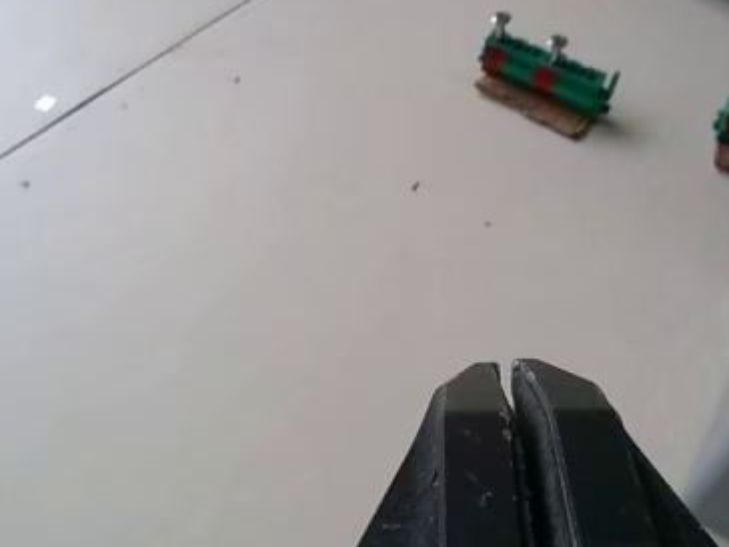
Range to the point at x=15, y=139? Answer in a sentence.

The distance from the camera to the point at x=15, y=139 is 9.8 inches.

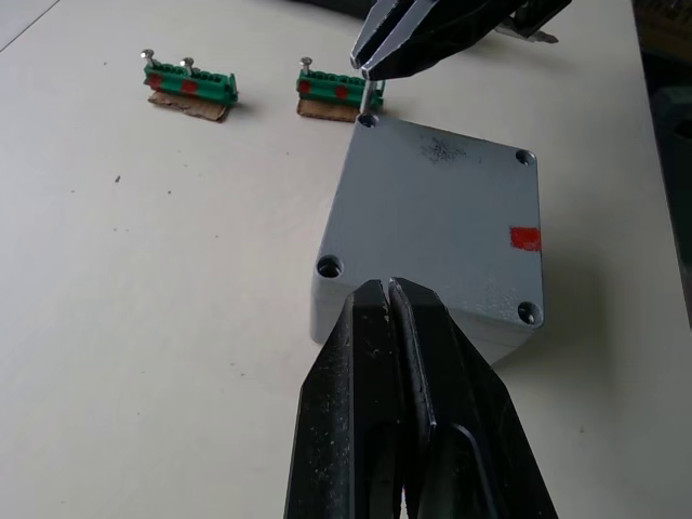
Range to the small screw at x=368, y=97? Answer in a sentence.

The distance from the camera to the small screw at x=368, y=97 is 8.0 inches.

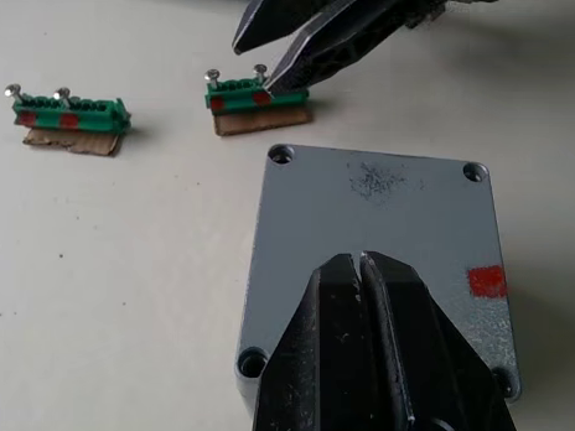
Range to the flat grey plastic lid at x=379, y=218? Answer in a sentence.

The distance from the camera to the flat grey plastic lid at x=379, y=218 is 5.7 inches.

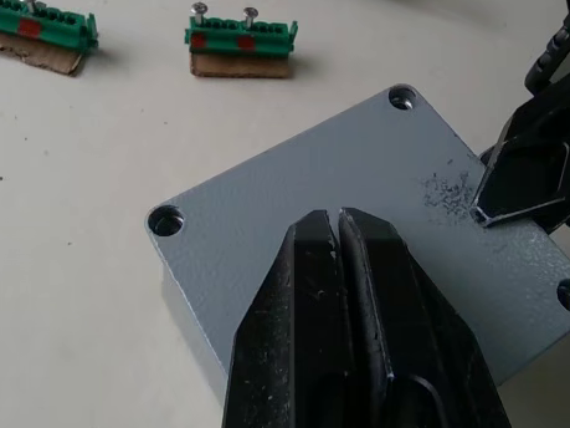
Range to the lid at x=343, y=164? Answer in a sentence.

The distance from the camera to the lid at x=343, y=164 is 5.0 inches.

